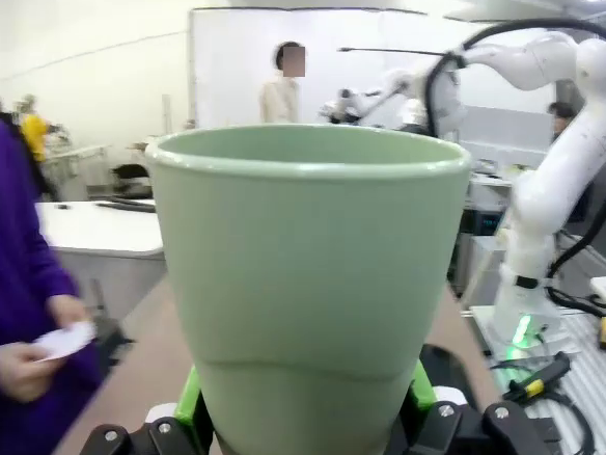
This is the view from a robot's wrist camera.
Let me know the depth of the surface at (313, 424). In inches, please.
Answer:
3.2 in
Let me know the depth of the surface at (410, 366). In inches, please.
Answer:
3.4 in
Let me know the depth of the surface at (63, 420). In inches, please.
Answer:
19.3 in
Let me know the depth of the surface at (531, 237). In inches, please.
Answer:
27.6 in
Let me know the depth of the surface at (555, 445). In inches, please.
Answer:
18.1 in
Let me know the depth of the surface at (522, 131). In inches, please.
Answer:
75.4 in
